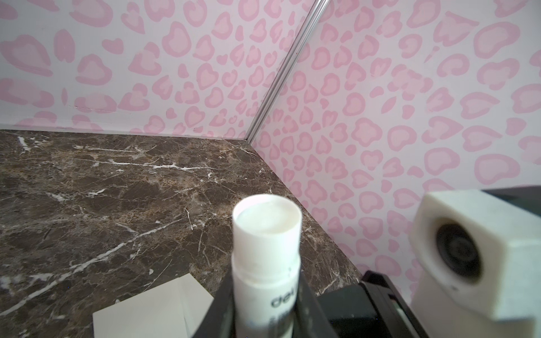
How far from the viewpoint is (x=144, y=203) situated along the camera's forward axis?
0.38 meters

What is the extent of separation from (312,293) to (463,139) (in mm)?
651

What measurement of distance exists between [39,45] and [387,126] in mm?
819

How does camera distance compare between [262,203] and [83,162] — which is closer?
[262,203]

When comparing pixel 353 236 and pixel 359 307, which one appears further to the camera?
pixel 353 236

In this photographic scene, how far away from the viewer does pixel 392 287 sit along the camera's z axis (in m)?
0.12

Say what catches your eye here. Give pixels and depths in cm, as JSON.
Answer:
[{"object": "envelope", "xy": [147, 313], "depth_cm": 26.6}]

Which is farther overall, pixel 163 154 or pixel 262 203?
pixel 163 154

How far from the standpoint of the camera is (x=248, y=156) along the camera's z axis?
2.436ft

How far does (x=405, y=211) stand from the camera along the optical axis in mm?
565

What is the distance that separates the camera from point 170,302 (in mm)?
287

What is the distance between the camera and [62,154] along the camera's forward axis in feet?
1.21

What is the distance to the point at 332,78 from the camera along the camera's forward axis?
2.180 ft

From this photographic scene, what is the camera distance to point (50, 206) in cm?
29.6

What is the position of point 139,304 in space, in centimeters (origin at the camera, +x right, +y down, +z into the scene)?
(-17.5, 18.0, 26.8)

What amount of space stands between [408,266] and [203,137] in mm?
771

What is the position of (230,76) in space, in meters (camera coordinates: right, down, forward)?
(-0.110, -0.284, 0.624)

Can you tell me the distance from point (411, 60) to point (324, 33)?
294 millimetres
